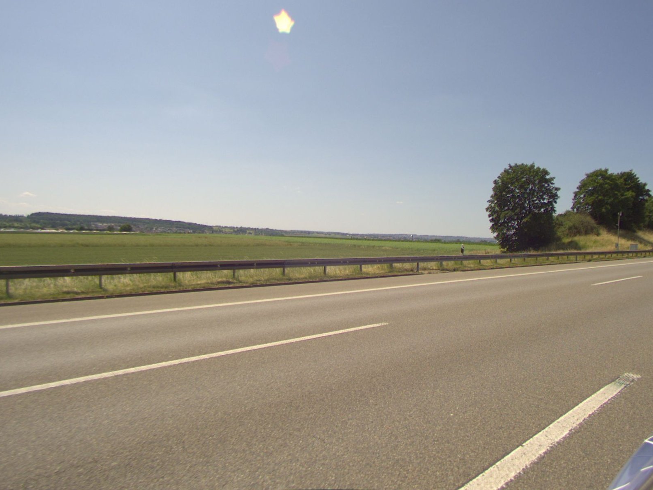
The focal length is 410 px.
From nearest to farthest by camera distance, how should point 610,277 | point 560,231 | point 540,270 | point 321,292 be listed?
point 321,292 → point 610,277 → point 540,270 → point 560,231

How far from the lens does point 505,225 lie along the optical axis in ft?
193

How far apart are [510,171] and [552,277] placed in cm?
4823

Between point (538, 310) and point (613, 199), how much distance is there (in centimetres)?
6959

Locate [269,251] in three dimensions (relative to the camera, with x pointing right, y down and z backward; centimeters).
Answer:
(-803, 90, -5768)

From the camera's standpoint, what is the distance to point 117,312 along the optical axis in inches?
333

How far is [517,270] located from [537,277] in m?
5.10

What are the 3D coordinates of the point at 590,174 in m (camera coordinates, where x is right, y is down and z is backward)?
(45.94, -11.82, -69.70)

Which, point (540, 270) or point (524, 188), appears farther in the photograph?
point (524, 188)

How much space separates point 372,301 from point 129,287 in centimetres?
682

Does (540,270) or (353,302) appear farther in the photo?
(540,270)

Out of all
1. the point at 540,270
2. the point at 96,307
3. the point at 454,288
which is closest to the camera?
the point at 96,307

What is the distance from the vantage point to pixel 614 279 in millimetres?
16509

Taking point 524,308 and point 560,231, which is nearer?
point 524,308

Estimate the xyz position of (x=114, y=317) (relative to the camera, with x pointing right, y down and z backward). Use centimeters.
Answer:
(-411, 135, -795)

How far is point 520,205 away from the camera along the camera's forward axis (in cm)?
5767

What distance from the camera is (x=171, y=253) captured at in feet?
158

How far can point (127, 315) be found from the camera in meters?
8.02

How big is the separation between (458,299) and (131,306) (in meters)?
7.99

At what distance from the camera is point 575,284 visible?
47.6ft

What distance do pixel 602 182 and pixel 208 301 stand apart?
74.5 meters

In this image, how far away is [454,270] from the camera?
2064 centimetres

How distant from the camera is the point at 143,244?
210 ft
